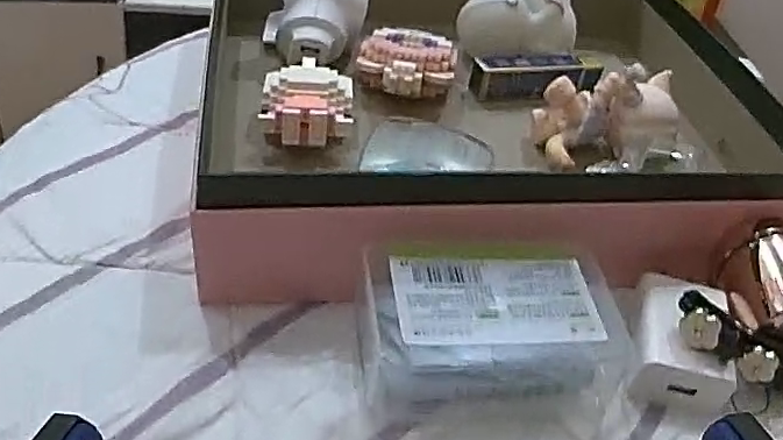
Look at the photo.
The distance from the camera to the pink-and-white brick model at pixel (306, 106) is 12.6 inches.
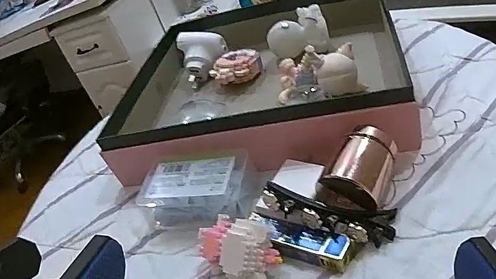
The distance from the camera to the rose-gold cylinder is 10.1 inches.
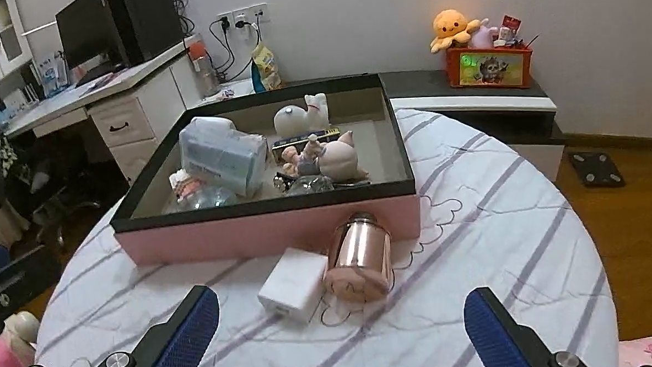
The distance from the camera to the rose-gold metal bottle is 8.7 inches.
